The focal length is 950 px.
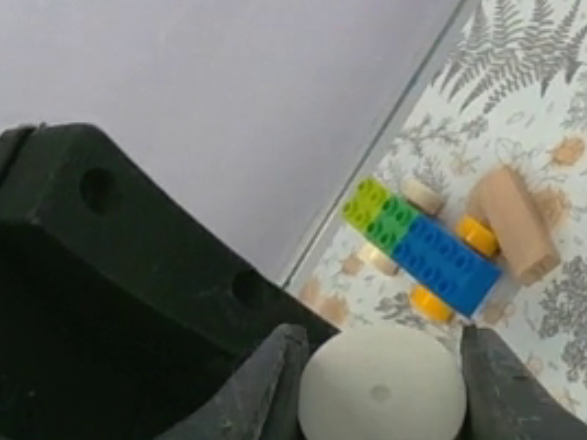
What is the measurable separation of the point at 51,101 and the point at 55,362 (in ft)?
1.70

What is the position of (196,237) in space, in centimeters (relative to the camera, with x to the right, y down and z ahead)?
(-1.6, 0.3, 16.6)

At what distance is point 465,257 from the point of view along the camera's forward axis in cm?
50.9

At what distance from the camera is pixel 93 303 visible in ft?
0.52

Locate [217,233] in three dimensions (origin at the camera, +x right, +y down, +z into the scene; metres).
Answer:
(-0.057, 0.011, 0.749)

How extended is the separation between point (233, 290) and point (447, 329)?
403 millimetres

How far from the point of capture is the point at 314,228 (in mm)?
733

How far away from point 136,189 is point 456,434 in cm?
7.0

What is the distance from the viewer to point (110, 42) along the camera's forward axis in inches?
25.91

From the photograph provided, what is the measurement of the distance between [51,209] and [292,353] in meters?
0.04

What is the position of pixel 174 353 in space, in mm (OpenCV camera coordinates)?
(-20, 23, 165)

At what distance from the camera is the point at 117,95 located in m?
0.67

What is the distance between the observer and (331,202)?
28.89 inches

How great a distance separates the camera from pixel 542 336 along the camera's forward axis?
506mm

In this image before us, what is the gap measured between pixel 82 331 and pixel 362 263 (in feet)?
1.59

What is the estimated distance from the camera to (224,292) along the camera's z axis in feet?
0.55

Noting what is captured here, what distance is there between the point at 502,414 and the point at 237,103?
24.63 inches

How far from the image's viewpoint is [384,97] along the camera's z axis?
0.77 meters
